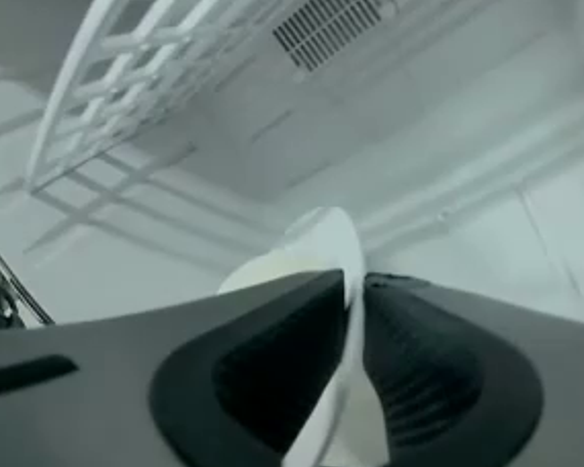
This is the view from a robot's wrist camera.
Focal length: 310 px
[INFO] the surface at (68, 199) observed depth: 20 centimeters.
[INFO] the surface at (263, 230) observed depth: 33 centimeters.
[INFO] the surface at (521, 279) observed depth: 15 centimeters.
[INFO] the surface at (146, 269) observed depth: 23 centimeters.
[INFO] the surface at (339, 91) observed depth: 23 centimeters.
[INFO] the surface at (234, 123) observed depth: 28 centimeters.
